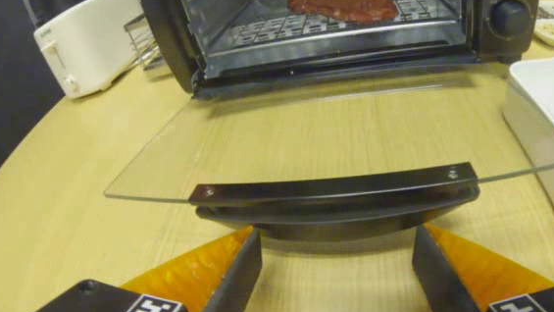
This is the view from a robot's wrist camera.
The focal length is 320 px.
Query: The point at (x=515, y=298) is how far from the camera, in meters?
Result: 0.065 meters
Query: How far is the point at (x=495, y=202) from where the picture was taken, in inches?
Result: 6.0 inches
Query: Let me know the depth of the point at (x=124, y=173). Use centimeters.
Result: 26.9 centimeters
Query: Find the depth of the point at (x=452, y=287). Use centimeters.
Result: 8.9 centimeters
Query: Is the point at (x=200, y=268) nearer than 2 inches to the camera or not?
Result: no
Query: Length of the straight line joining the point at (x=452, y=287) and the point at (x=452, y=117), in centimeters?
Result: 17.0 centimeters
